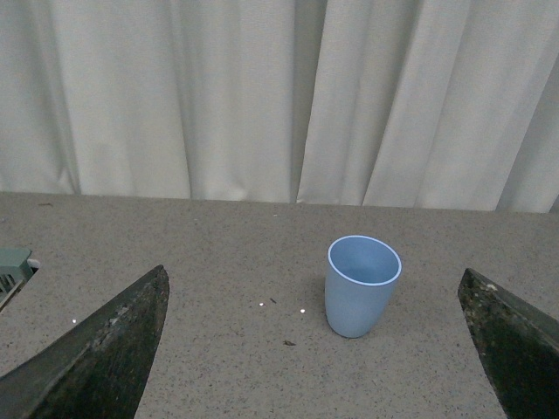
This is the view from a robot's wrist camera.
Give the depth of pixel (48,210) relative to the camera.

about 59.6 centimeters

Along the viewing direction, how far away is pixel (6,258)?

about 41.8 centimeters

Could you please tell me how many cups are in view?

There is one cup in view.

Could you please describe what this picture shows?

A light blue cup stands on a speckled grey-brown surface in front of a pale curtain, with dark gripper fingers at the lower left and right and part of a grey-green object at the left edge.

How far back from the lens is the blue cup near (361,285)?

about 34.4 centimeters

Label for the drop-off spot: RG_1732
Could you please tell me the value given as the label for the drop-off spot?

The label for the drop-off spot is RG_1732.

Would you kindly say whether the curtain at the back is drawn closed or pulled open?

The curtain is drawn closed.

